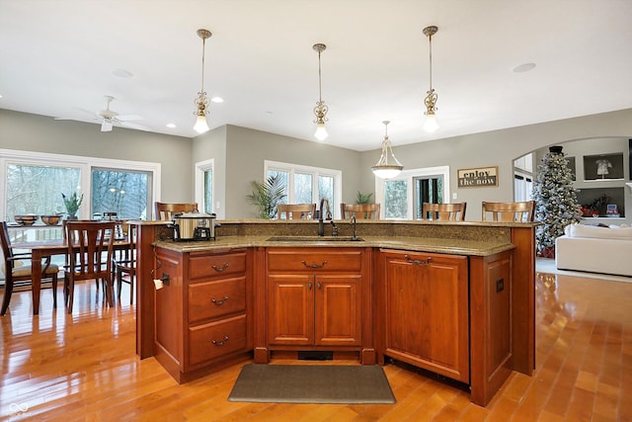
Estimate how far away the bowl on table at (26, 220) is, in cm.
470.1
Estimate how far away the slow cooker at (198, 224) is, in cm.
238.3
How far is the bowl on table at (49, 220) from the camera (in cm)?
486.3
